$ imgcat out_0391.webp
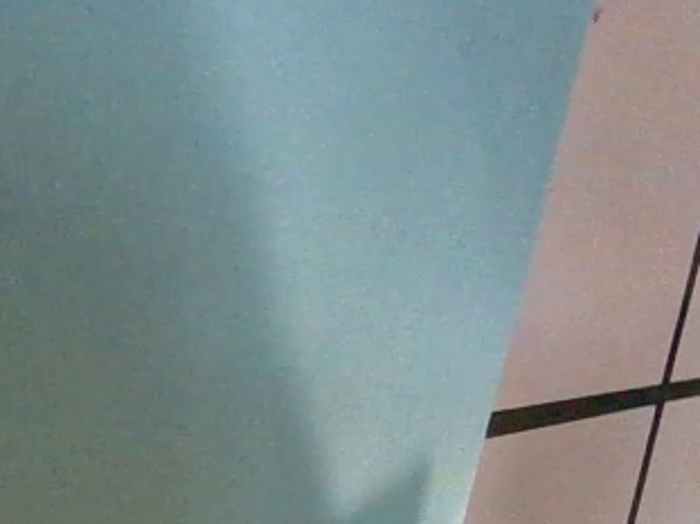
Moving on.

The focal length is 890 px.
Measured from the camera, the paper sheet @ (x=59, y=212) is 2.7 inches away.
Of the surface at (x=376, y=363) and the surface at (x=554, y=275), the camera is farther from the surface at (x=554, y=275).
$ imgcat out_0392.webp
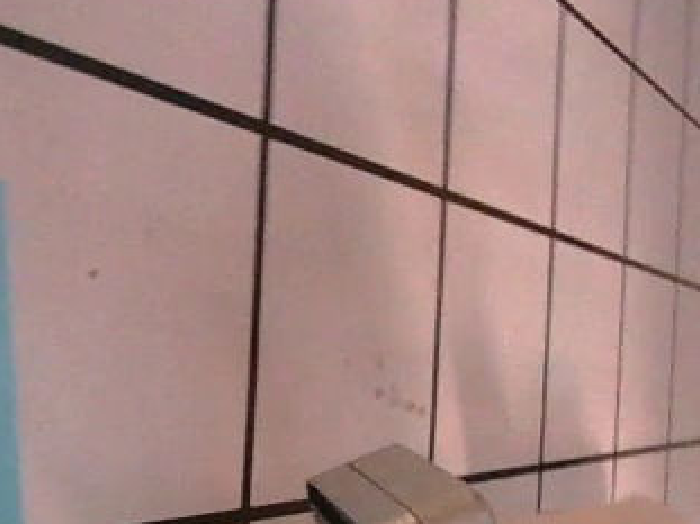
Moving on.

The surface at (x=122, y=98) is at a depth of 7.6 inches.
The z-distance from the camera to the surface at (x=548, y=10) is 15.7 inches.
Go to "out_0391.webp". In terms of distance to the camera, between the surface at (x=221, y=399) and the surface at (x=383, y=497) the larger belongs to the surface at (x=383, y=497).
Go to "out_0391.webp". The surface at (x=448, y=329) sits 4.6 inches from the camera.
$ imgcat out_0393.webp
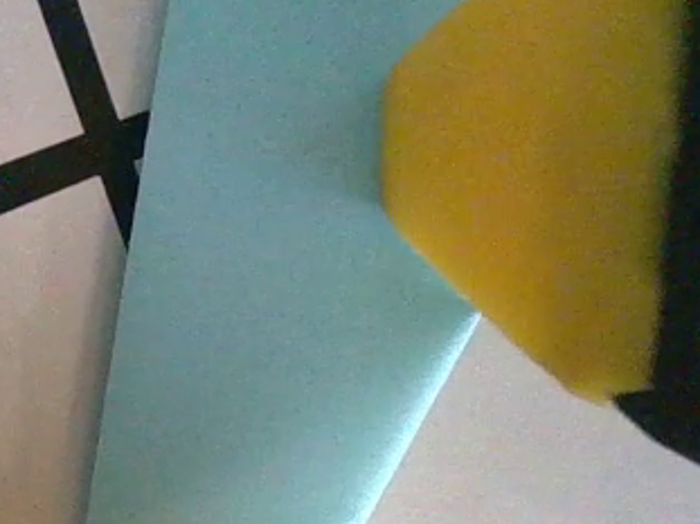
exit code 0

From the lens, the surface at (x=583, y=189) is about 2.3 inches away.
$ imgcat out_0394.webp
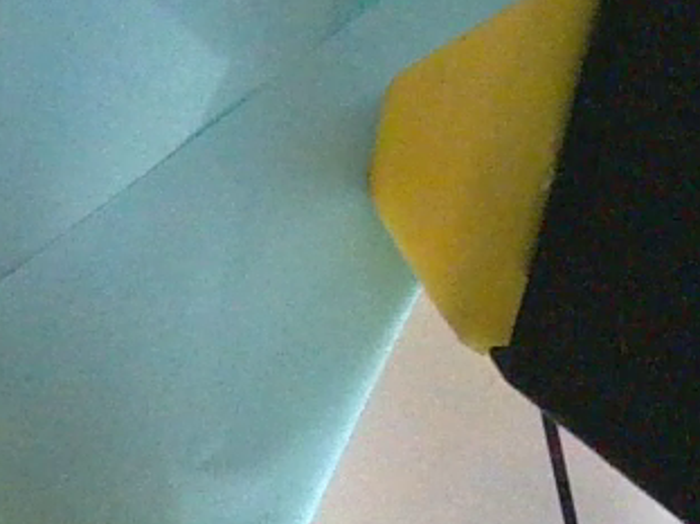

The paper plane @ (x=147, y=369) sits 3.7 inches from the camera.
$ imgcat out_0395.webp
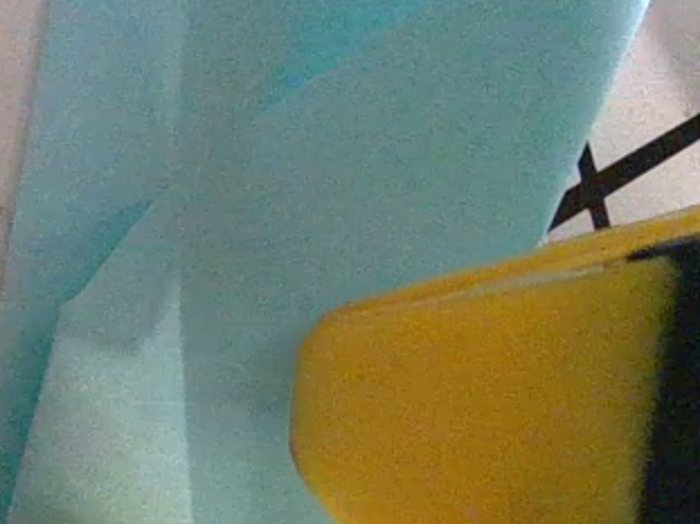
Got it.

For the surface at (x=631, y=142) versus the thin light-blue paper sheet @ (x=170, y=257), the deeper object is the surface at (x=631, y=142).
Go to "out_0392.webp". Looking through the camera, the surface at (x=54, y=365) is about 6.8 inches away.
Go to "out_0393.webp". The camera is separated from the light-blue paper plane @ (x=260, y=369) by 3.4 inches.
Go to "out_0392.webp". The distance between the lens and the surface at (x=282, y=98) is 9.5 inches.
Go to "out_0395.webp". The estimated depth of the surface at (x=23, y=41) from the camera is 3.2 inches.
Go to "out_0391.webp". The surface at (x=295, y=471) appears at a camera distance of 3.9 inches.
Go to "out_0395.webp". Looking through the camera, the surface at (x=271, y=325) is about 3.8 inches away.
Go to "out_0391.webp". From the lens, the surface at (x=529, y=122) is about 4.8 inches away.
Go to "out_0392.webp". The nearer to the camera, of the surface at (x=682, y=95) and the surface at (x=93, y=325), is the surface at (x=93, y=325).
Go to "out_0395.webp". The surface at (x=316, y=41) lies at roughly 4.1 inches from the camera.
